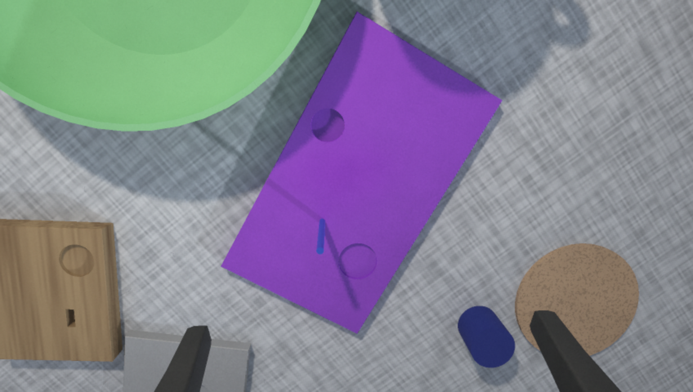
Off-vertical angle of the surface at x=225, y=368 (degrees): 90
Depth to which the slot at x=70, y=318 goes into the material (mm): 7
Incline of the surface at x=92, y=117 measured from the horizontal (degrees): 77
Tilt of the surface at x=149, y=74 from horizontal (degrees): 37
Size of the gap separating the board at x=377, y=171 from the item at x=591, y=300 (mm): 87
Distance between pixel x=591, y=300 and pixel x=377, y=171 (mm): 186
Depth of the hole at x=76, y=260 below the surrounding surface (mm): 3
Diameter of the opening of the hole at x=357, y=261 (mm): 26
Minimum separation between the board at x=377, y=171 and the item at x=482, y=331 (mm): 63
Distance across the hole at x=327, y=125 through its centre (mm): 21
